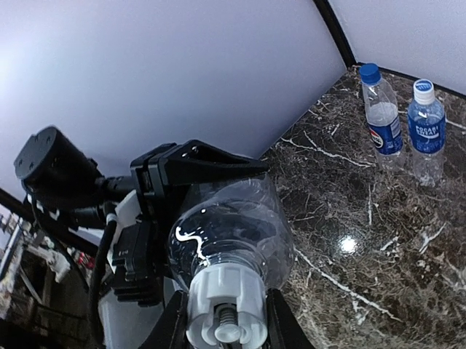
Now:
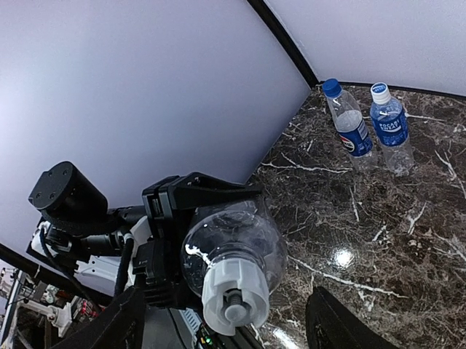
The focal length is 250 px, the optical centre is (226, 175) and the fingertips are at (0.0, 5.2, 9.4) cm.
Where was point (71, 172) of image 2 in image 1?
[54, 140]
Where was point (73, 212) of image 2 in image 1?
[55, 183]
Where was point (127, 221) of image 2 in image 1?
[117, 192]
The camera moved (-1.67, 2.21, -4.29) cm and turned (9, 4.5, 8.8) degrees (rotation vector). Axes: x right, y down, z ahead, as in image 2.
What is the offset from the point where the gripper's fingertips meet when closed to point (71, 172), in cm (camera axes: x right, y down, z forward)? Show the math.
Match in image 1: (54, 140)
Lens distortion: too large to triangulate
Depth by eye ~ 20.0 cm
Right of the camera ~ -14.3 cm
Down from the camera ~ -0.2 cm
Offset = (right, down, depth) - fingertips = (-14.3, -0.2, 20.0) - (0.0, 5.2, 9.4) = (-14.3, -5.4, 10.6) cm
Would the fingertips close on that exact spot? no
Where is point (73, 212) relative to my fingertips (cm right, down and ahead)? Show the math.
Match in image 1: (55, 183)
Lens distortion: too large to triangulate
Depth by eye ~ 20.3 cm
Right of the camera ~ -14.3 cm
Down from the camera ~ 3.5 cm
Offset = (right, down, depth) - fingertips = (-14.3, 3.5, 20.3) - (0.0, 5.2, 9.4) = (-14.3, -1.7, 10.9) cm
Would the fingertips close on that exact spot? no
